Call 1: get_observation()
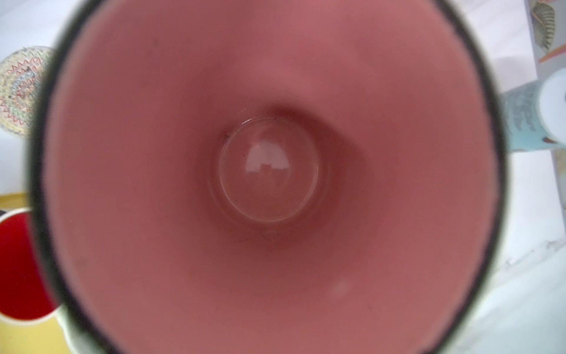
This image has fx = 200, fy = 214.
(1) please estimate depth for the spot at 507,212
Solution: 1.4 inches, roughly.
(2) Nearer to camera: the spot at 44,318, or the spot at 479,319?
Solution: The spot at 44,318, it seems.
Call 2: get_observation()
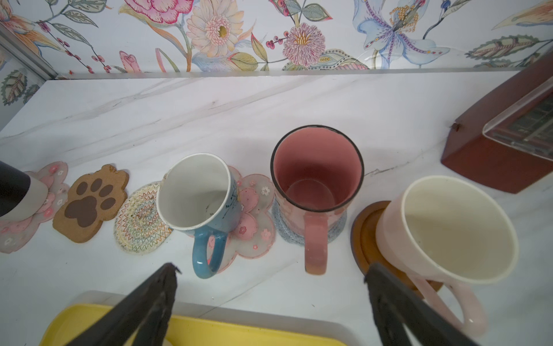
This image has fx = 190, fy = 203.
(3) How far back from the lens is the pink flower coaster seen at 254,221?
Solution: Approximately 11.3 inches.
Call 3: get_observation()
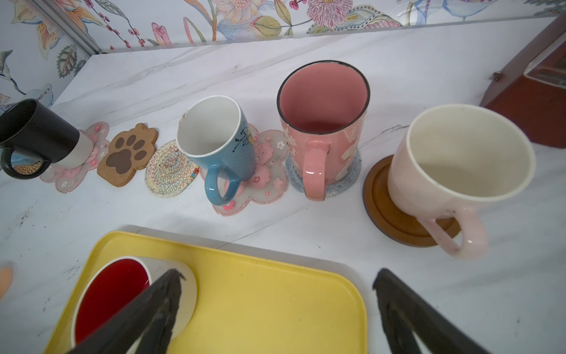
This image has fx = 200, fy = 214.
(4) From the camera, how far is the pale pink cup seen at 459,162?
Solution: Maybe 7.8 inches.
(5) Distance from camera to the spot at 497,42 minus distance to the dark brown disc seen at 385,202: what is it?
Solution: Just about 3.0 inches.
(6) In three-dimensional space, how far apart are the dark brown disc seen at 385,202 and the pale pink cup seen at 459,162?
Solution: It comes to 3.2 inches.
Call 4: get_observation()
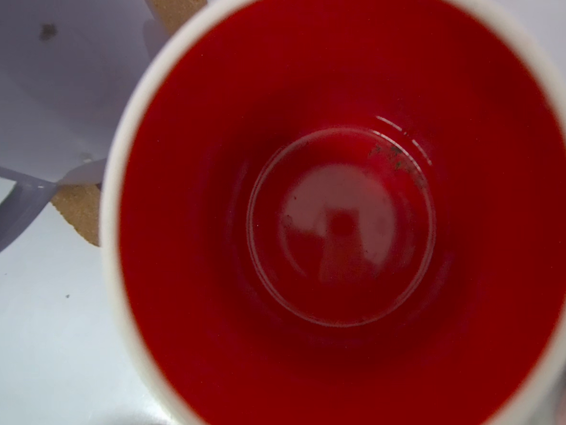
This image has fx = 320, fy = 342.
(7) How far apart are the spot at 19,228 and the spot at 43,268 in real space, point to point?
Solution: approx 1.6 inches
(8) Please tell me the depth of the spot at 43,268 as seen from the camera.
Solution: About 6.6 inches from the camera.
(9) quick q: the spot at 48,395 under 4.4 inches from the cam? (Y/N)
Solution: N
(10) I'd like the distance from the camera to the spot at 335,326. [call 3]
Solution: 8.2 inches from the camera.
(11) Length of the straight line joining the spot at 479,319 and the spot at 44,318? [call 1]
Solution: It comes to 17.7 inches.
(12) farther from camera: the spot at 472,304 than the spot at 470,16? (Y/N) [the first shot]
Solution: N
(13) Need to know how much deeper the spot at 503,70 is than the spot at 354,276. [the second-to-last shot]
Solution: Approximately 1.9 inches.
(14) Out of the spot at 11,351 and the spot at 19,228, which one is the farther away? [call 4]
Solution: It's the spot at 11,351.
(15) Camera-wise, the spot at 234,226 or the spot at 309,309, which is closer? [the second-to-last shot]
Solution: Should be the spot at 309,309.
